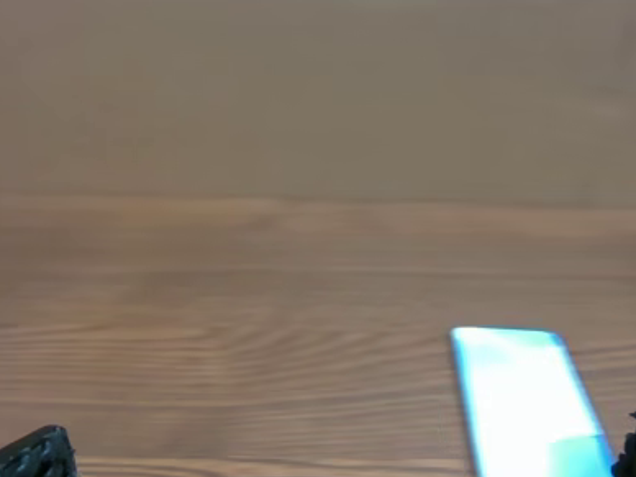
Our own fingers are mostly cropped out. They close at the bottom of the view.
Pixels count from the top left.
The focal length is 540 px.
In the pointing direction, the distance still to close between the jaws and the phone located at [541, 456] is 14.9 centimeters.
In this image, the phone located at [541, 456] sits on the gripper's right.
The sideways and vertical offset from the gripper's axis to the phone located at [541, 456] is 11.6 centimeters to the right and 15.4 centimeters down.
